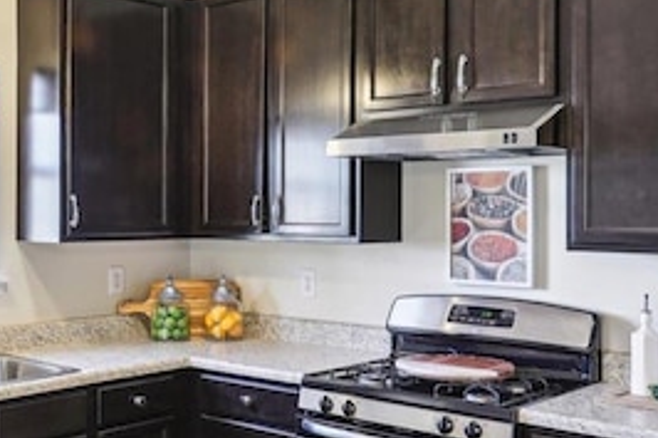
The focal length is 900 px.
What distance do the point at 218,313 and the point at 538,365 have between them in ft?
4.52

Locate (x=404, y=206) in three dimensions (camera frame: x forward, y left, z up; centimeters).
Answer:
(365, -28, 5)

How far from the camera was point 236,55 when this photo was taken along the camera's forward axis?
148 inches

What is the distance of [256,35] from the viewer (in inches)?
146

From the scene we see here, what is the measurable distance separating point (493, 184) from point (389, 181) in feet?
1.32

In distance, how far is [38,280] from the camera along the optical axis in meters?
3.64

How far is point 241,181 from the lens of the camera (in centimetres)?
374

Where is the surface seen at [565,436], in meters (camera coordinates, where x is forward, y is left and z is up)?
(2.61, -0.64, -0.60)

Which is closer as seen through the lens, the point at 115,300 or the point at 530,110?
the point at 530,110

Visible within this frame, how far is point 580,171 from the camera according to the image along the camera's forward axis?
9.67ft

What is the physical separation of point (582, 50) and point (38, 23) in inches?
79.1

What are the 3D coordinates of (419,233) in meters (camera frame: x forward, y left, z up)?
(3.63, -0.34, -0.06)

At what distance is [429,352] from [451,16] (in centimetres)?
124

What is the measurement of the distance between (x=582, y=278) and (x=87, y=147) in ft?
6.21

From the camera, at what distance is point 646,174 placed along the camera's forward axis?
2824mm

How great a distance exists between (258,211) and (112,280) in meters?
0.80

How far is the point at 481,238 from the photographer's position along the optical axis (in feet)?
11.3

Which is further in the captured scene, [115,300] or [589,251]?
[115,300]

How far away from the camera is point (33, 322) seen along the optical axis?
3.60 m

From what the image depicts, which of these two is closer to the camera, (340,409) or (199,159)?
(340,409)

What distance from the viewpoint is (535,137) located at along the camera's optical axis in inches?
112
